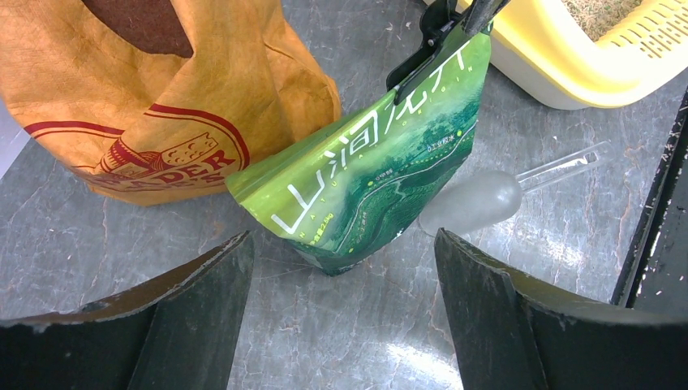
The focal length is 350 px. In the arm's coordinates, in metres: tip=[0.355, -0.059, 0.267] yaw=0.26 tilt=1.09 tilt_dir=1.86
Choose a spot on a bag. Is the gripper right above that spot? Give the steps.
Bag: pixel (337, 194)
Going straight down, the gripper lands at: (356, 255)
Gap right in the image ≈ -0.011 m
Gap up in the image ≈ 0.040 m
Image right, in the arm's axes = (cos(yaw), sin(yaw)) = (cos(0.26), sin(0.26)) = (0.966, 0.257)
Image up, in the arm's axes = (-sin(yaw), cos(yaw)) = (-0.257, 0.966)
Move = gap right × image right + gap up × image up = -0.011 × (0.966, 0.257) + 0.040 × (-0.257, 0.966) = (-0.021, 0.036) m
New position = tip + move = (0.355, -0.059) + (-0.021, 0.036) = (0.334, -0.023) m
Length of the move = √((-0.021)² + 0.036²) = 0.042 m
Lined up (within 0.02 m)? 0.042 ≥ 0.02, so no
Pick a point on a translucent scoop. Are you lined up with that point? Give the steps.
Translucent scoop: pixel (476, 203)
Going straight down, the gripper lands at: (356, 255)
Gap right in the image ≈ 0.131 m
Gap up in the image ≈ 0.059 m
Image right, in the arm's axes = (cos(yaw), sin(yaw)) = (cos(0.26), sin(0.26)) = (0.966, 0.257)
Image up, in the arm's axes = (-sin(yaw), cos(yaw)) = (-0.257, 0.966)
Move = gap right × image right + gap up × image up = 0.131 × (0.966, 0.257) + 0.059 × (-0.257, 0.966) = (0.111, 0.091) m
New position = tip + move = (0.355, -0.059) + (0.111, 0.091) = (0.466, 0.032) m
Length of the move = √(0.111² + 0.091²) = 0.144 m
Lined up (within 0.02 m)? 0.144 ≥ 0.02, so no
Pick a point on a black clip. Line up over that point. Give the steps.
Black clip: pixel (440, 18)
Going straight down, the gripper lands at: (356, 255)
Gap right in the image ≈ 0.057 m
Gap up in the image ≈ 0.141 m
Image right, in the arm's axes = (cos(yaw), sin(yaw)) = (cos(0.26), sin(0.26)) = (0.966, 0.257)
Image up, in the arm's axes = (-sin(yaw), cos(yaw)) = (-0.257, 0.966)
Move = gap right × image right + gap up × image up = 0.057 × (0.966, 0.257) + 0.141 × (-0.257, 0.966) = (0.019, 0.151) m
New position = tip + move = (0.355, -0.059) + (0.019, 0.151) = (0.374, 0.092) m
Length of the move = √(0.019² + 0.151²) = 0.152 m
Lined up before moving (within 0.02 m)? 0.152 ≥ 0.02, so no
